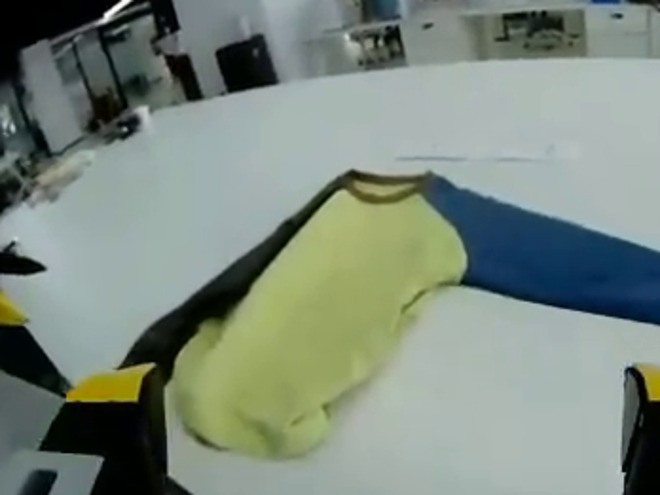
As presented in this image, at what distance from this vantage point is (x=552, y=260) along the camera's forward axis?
1.204 ft

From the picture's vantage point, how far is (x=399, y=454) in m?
0.28

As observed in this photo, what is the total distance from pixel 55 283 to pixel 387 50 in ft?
13.75

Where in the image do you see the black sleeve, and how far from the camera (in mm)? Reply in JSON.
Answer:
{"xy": [201, 310], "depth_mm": 461}

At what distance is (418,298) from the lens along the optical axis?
0.39 meters

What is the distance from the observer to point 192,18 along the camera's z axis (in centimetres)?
292.2

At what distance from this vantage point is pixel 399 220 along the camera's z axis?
50.7cm

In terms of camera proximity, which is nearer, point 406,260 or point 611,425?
point 611,425

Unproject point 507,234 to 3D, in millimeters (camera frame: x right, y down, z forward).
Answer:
(198, -12, 421)

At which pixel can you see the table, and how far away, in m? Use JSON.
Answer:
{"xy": [552, 433], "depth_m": 0.241}

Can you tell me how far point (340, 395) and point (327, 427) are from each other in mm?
35

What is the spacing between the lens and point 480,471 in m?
0.24

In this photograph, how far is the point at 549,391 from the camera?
268 millimetres

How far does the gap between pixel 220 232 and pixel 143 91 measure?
6.29 m

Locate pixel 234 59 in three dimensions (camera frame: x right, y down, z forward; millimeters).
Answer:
(-755, -1362, 2714)

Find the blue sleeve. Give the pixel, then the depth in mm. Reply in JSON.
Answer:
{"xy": [590, 272], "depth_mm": 336}

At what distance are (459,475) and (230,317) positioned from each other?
0.904 ft

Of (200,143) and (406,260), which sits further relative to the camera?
(200,143)

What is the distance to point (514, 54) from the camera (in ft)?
11.55

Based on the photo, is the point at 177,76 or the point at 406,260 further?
the point at 177,76
